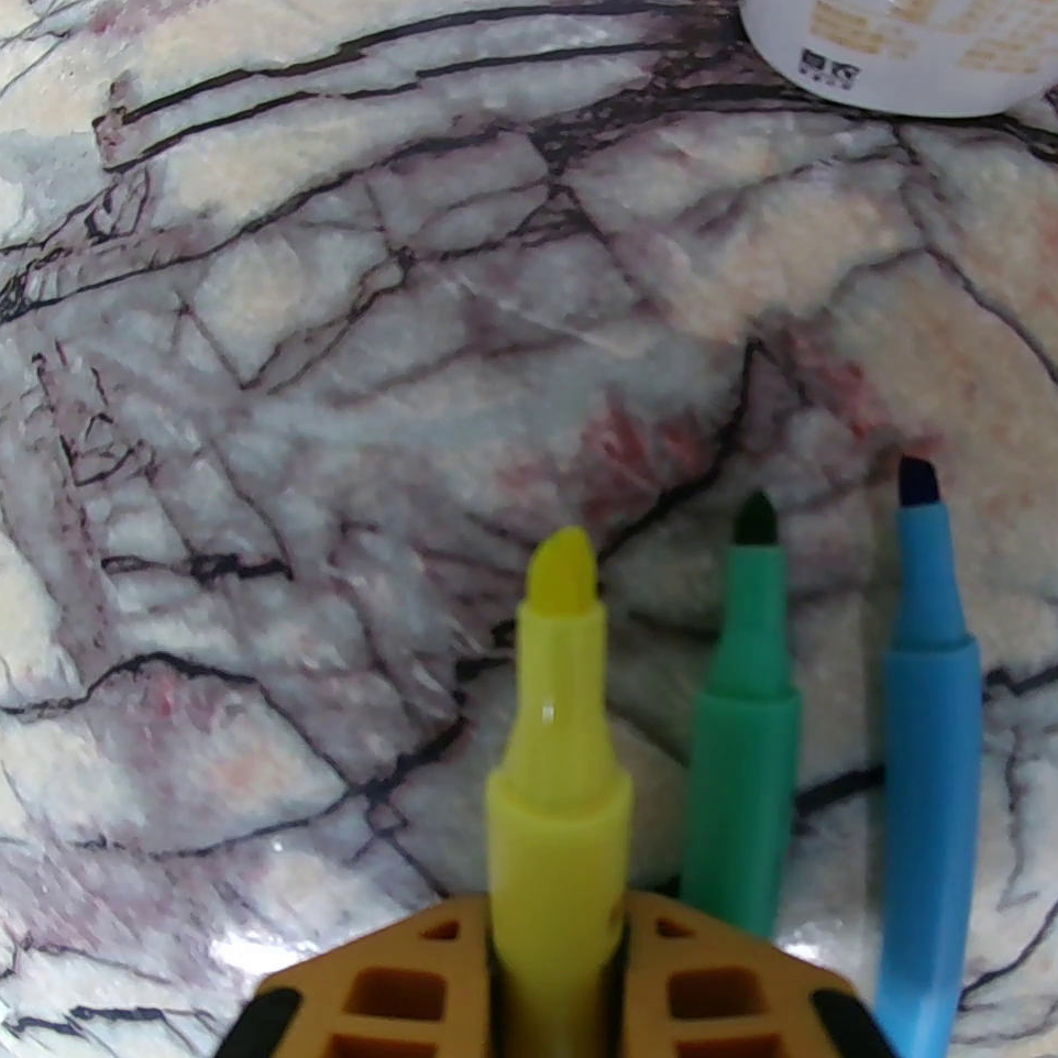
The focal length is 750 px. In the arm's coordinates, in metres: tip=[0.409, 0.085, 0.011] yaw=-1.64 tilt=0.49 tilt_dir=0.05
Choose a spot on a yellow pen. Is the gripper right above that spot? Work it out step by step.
Yellow pen: at (559, 703)
Spot straight below the gripper: (577, 869)
Error right in the image: about -0.001 m
Error up in the image: about 0.029 m
Image right, in the arm's axes = (cos(yaw), sin(yaw)) = (cos(-1.64), sin(-1.64)) = (-0.069, -0.998)
Image up, in the arm's axes = (-sin(yaw), cos(yaw)) = (0.998, -0.069)
Move = error right * image right + error up * image up = -0.001 * (-0.069, -0.998) + 0.029 * (0.998, -0.069) = (0.029, -0.001) m
New position = tip + move = (0.409, 0.085) + (0.029, -0.001) = (0.438, 0.084) m
Distance to move = sqrt(0.029^2 + (-0.001)^2) = 0.029 m
Lined up (within 0.02 m)? 0.029 >= 0.02, so no
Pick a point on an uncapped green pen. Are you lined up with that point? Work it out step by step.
Uncapped green pen: at (747, 703)
Spot straight below the gripper: (577, 869)
Error right in the image: about 0.021 m
Error up in the image: about 0.024 m
Image right, in the arm's axes = (cos(yaw), sin(yaw)) = (cos(-1.64), sin(-1.64)) = (-0.069, -0.998)
Image up, in the arm's axes = (-sin(yaw), cos(yaw)) = (0.998, -0.069)
Move = error right * image right + error up * image up = 0.021 * (-0.069, -0.998) + 0.024 * (0.998, -0.069) = (0.023, -0.023) m
New position = tip + move = (0.409, 0.085) + (0.023, -0.023) = (0.432, 0.062) m
Distance to move = sqrt(0.023^2 + (-0.023)^2) = 0.033 m
Lined up (within 0.02 m)? 0.033 >= 0.02, so no
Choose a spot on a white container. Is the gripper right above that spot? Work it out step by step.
White container: at (915, 9)
Spot straight below the gripper: (577, 869)
Error right in the image: about 0.045 m
Error up in the image: about 0.112 m
Image right, in the arm's axes = (cos(yaw), sin(yaw)) = (cos(-1.64), sin(-1.64)) = (-0.069, -0.998)
Image up, in the arm's axes = (-sin(yaw), cos(yaw)) = (0.998, -0.069)
Move = error right * image right + error up * image up = 0.045 * (-0.069, -0.998) + 0.112 * (0.998, -0.069) = (0.109, -0.053) m
New position = tip + move = (0.409, 0.085) + (0.109, -0.053) = (0.518, 0.032) m
Distance to move = sqrt(0.109^2 + (-0.053)^2) = 0.121 m
Lined up (within 0.02 m)? 0.121 >= 0.02, so no
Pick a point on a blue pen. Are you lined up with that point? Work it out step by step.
Blue pen: at (919, 724)
Spot straight below the gripper: (577, 869)
Error right in the image: about 0.046 m
Error up in the image: about 0.019 m
Image right, in the arm's axes = (cos(yaw), sin(yaw)) = (cos(-1.64), sin(-1.64)) = (-0.069, -0.998)
Image up, in the arm's axes = (-sin(yaw), cos(yaw)) = (0.998, -0.069)
Move = error right * image right + error up * image up = 0.046 * (-0.069, -0.998) + 0.019 * (0.998, -0.069) = (0.016, -0.047) m
New position = tip + move = (0.409, 0.085) + (0.016, -0.047) = (0.425, 0.038) m
Distance to move = sqrt(0.016^2 + (-0.047)^2) = 0.050 m
Lined up (within 0.02 m)? 0.050 >= 0.02, so no
